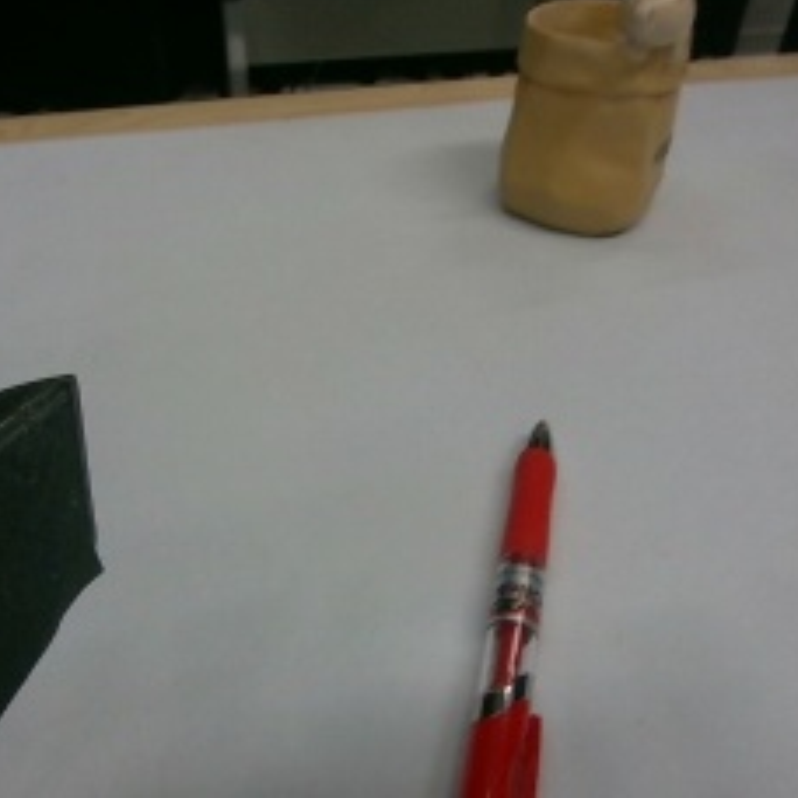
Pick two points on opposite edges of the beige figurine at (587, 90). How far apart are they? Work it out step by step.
True span ≈ 6.4 cm
Edge pixels: (521, 76), (675, 109)
Span in pixels = √((675 - 521)² + (109 - 76)²) = 157 px
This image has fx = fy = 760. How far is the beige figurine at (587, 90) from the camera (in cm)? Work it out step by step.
Distance = focal length · true span / span in pixels = 760 · 6.4 / 157 = 31.0 cm
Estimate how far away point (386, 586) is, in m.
0.189
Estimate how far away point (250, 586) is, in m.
0.187
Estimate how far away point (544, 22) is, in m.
0.331
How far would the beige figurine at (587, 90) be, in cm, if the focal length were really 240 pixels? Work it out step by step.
Distance = focal length · true span / span in pixels = 240 · 6.4 / 157 = 9.8 cm
